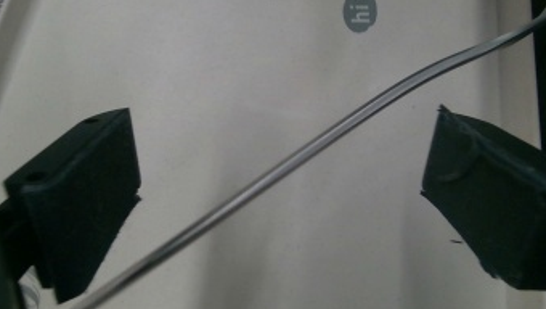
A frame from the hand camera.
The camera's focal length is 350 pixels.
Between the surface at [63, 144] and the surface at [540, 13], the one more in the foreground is the surface at [63, 144].
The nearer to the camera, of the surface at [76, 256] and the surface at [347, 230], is the surface at [76, 256].
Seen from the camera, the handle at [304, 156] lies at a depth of 16.9 cm.
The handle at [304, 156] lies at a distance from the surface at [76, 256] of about 11.4 cm.
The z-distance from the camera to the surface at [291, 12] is 19.2 cm.
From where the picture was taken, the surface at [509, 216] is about 6.9 cm away.
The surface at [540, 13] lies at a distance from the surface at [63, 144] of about 23.7 cm.
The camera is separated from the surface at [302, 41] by 18.7 cm.
